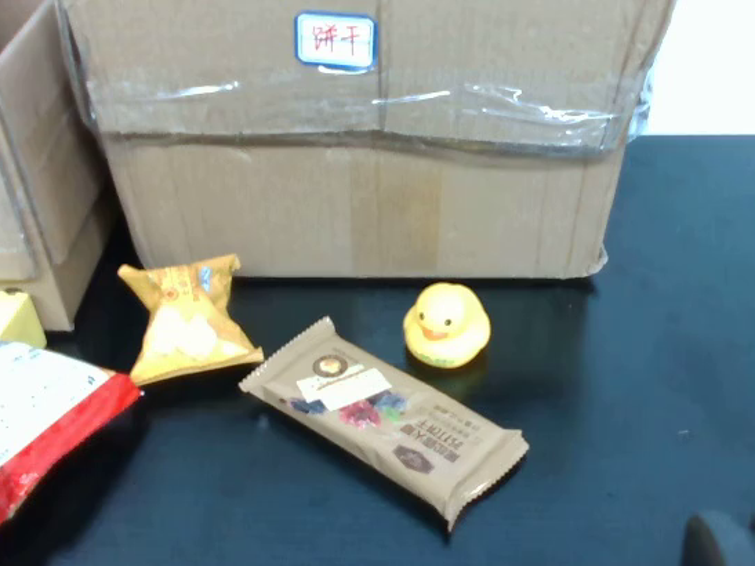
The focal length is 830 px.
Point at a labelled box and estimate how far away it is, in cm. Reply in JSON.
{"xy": [370, 152], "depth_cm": 44.6}
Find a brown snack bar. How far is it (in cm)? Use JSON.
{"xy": [384, 420], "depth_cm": 40.4}
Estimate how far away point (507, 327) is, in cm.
48.5
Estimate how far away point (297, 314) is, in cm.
49.2
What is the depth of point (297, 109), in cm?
42.5
